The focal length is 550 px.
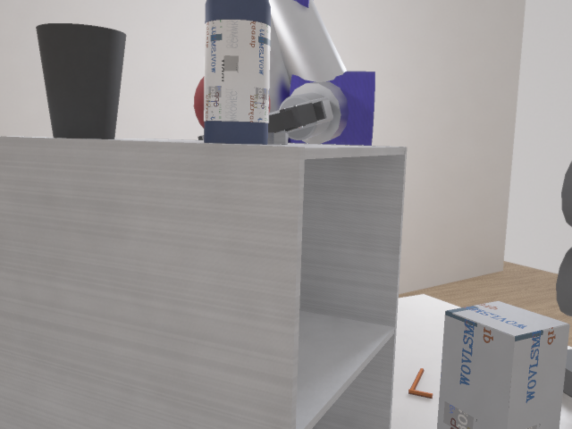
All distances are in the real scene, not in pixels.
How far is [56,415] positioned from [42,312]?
0.241 feet

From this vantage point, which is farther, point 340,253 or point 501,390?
point 340,253

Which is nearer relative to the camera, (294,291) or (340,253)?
(294,291)

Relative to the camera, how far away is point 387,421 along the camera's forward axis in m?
0.516

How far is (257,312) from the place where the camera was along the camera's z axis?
0.999 ft

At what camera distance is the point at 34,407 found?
39.6 cm

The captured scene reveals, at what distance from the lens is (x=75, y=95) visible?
0.411 metres

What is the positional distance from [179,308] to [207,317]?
0.020 meters

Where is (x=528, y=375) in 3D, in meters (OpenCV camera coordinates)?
(0.196, 0.130, 0.444)

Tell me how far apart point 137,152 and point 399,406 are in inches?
20.81

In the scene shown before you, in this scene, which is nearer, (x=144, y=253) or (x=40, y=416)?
(x=144, y=253)

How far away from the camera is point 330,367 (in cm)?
40.9

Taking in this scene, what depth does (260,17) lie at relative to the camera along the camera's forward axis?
36.4 centimetres

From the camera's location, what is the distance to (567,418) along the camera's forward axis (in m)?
0.689

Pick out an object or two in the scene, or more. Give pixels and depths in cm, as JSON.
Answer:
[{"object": "cup", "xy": [81, 78], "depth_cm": 40.9}, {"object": "hex key", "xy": [415, 384], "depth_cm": 75.9}]

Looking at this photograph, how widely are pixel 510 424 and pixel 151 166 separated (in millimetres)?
345

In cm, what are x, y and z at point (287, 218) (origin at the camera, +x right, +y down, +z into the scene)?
(0.1, 0.2, 29.0)

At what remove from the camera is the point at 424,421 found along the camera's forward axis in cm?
67.2
